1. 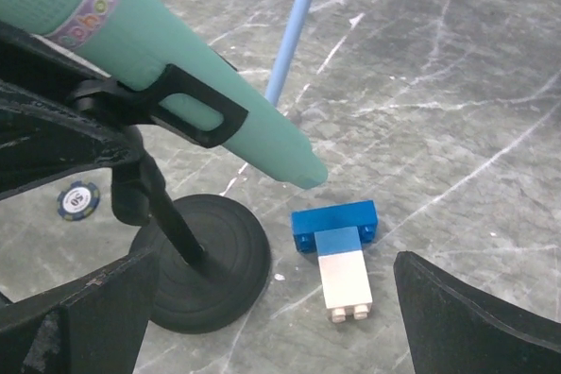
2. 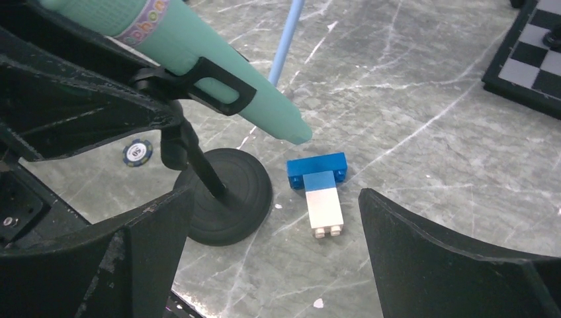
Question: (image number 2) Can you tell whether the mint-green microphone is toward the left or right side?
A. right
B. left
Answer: B. left

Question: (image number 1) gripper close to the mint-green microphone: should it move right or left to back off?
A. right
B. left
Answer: A. right

